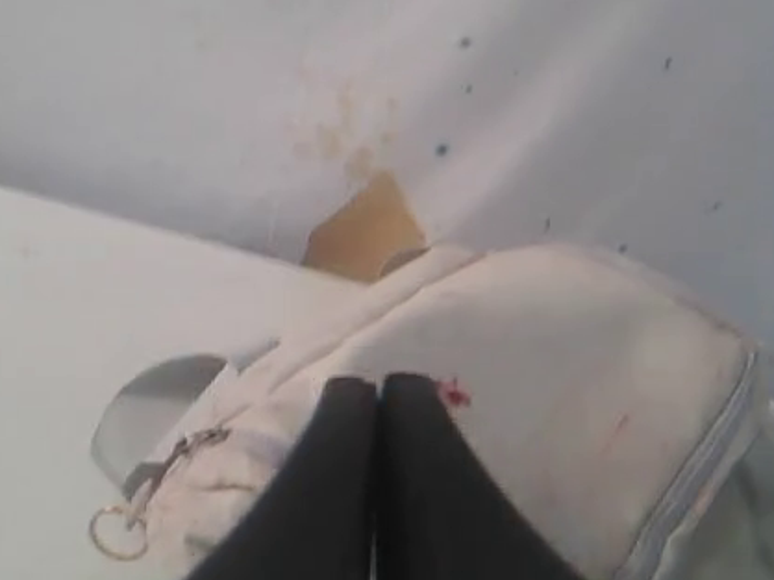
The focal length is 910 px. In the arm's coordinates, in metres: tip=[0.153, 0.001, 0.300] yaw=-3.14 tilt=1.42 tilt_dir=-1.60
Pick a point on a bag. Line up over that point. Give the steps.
Bag: at (558, 378)
Spot straight below the gripper: below the picture
Gap right in the picture ≈ 0.167 m
Gap up in the picture ≈ 0.315 m
Picture right, in the arm's axes = (cos(yaw), sin(yaw)) = (cos(-3.14), sin(-3.14)) = (-1.000, -0.002)
Picture up, in the arm's axes = (-sin(yaw), cos(yaw)) = (0.002, -1.000)
Move = gap right × picture right + gap up × picture up = 0.167 × (-1.000, -0.002) + 0.315 × (0.002, -1.000) = (-0.166, -0.315) m
New position = tip + move = (0.153, 0.001) + (-0.166, -0.315) = (-0.013, -0.314) m
Distance to move = √((-0.166)² + (-0.315)²) = 0.356 m
Already lined up (within 0.02 m)? 0.356 ≥ 0.02, so no
